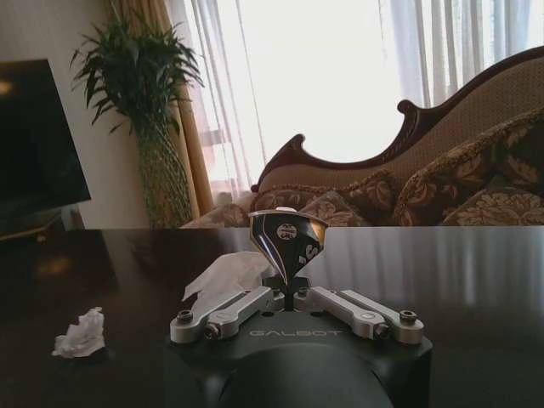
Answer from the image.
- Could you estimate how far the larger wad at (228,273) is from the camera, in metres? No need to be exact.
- 0.34 metres
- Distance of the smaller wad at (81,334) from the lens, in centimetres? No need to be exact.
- 31 centimetres
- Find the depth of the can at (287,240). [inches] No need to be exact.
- 9 inches
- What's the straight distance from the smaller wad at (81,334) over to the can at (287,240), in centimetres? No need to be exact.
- 23 centimetres
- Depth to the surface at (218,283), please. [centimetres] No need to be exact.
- 33 centimetres
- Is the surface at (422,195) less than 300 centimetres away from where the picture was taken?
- yes
